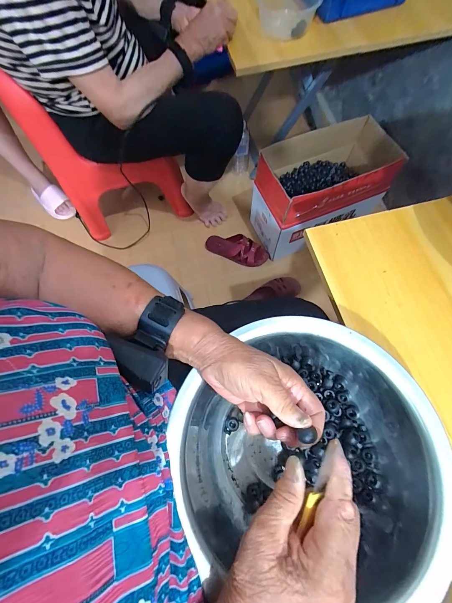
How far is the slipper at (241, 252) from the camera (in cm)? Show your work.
Opposite edges: (209, 236), (267, 260)
Actual size across the view ~ 23.4 cm
Size in pixels = sqrt((267 - 209)**2 + (260 - 236)**2) = 63 px
Focal length ~ 260 px
Depth = focal length * actual size / size in pixels = 260 * 23.4 / 63 = 96.6 cm
